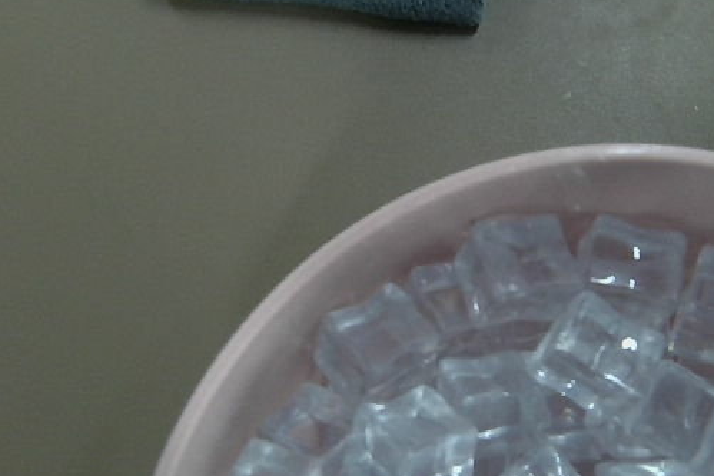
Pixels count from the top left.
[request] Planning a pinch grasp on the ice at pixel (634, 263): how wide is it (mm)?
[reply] 26 mm or so.
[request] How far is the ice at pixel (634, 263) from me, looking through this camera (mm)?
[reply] The depth is 164 mm.
